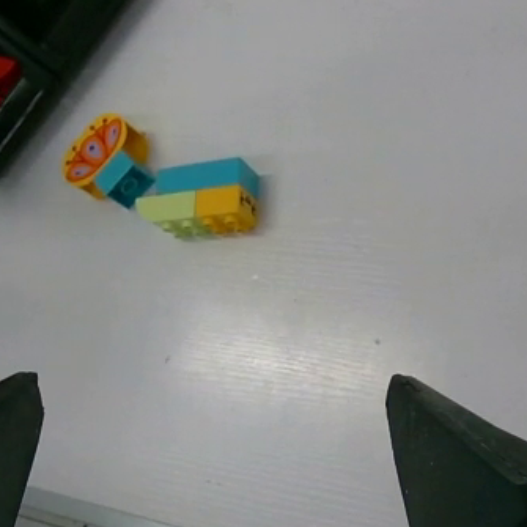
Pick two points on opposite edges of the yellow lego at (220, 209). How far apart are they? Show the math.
Actual size ≈ 4.2 cm
Edges: (195, 209), (257, 209)
Apparent size = 257 - 195 = 62 px
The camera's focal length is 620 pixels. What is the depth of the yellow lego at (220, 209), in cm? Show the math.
Depth = focal length * actual size / apparent size = 620 * 4.2 / 62 = 42.0 cm
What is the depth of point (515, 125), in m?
0.365
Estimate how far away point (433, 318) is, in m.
0.363
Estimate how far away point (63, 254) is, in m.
0.490
